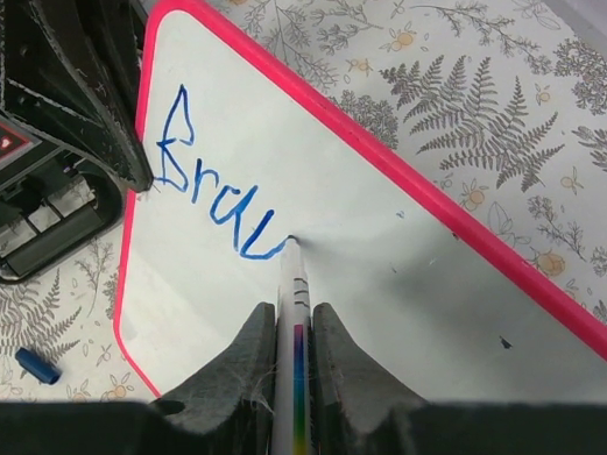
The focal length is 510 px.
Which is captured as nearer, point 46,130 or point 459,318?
point 459,318

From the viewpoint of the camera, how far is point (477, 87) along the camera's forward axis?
1.375ft

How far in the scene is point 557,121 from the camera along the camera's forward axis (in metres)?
0.399

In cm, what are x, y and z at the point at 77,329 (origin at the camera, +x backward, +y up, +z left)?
(-41.8, -8.7, 19.1)

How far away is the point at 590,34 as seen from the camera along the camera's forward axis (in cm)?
41.8

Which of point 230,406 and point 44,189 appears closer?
point 230,406

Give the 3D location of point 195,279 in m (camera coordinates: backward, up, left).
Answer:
(-0.269, -0.028, 0.058)

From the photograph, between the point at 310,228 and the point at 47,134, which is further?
the point at 47,134

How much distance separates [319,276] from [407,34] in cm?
31.9

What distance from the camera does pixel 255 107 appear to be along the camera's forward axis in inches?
7.51

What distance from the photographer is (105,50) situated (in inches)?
9.37

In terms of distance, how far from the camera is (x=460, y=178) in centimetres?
39.9

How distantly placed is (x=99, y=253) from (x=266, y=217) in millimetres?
279

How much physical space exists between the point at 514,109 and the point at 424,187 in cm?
29.6

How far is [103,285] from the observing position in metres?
0.426

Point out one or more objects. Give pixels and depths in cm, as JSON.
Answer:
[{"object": "white marker", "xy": [293, 340], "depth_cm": 12.4}, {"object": "board", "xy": [406, 305], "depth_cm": 17.6}]

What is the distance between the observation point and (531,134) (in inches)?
15.72

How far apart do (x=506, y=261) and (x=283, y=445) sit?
8.9 centimetres
